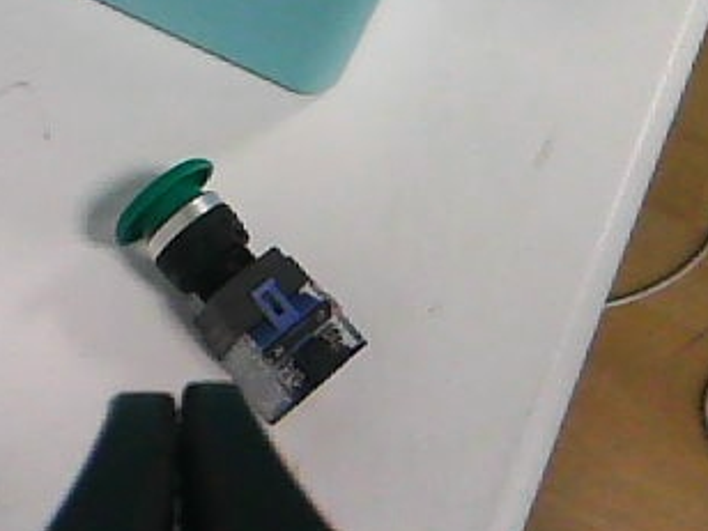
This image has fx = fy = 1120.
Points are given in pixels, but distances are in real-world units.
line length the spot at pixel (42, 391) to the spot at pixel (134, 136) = 9.3 cm.
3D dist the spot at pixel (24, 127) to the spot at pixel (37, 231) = 3.9 cm.
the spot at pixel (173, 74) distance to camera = 39.3 cm.
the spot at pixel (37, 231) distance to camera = 36.0 cm.
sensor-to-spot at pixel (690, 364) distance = 115.9 cm.
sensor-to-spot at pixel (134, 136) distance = 38.1 cm.
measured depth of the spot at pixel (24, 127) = 37.3 cm.
